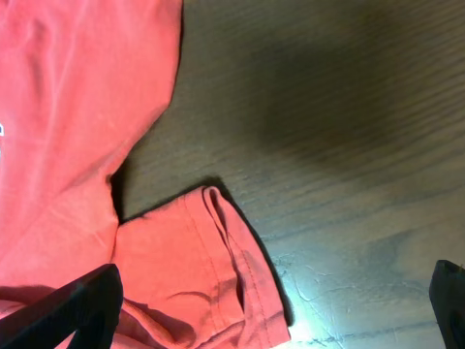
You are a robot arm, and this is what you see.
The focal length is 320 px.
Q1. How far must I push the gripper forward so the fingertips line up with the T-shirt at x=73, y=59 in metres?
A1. 0.156 meters.

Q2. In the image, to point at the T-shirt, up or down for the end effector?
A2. Up.

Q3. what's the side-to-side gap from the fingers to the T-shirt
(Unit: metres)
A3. Left by 0.140 meters.

